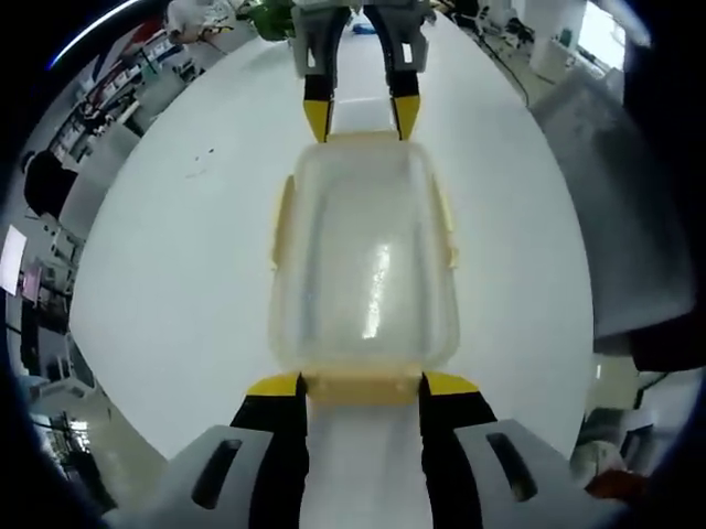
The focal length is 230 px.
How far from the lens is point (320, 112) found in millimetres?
160

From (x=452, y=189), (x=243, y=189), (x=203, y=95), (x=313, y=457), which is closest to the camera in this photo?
(x=313, y=457)

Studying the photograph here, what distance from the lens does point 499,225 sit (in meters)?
0.222

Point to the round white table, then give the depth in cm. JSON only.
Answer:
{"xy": [166, 254], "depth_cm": 25.7}

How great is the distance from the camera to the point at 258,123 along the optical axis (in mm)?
330

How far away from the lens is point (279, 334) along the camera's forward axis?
191 mm

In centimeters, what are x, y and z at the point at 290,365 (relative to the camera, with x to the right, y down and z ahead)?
(-5.8, 8.6, 17.7)

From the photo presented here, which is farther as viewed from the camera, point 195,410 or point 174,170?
point 174,170

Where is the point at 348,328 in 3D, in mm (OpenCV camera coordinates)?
(-9, 53, 183)

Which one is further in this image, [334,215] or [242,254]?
[242,254]

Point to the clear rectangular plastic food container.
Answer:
(362, 256)

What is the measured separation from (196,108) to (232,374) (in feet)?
2.295

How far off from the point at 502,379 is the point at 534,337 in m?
0.055

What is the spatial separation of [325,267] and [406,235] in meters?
0.078

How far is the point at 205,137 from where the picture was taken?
0.350 metres

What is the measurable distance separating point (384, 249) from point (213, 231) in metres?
0.218

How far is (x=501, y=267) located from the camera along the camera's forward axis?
206 mm

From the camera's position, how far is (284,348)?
18.4 cm

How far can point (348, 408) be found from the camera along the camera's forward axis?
0.579 ft
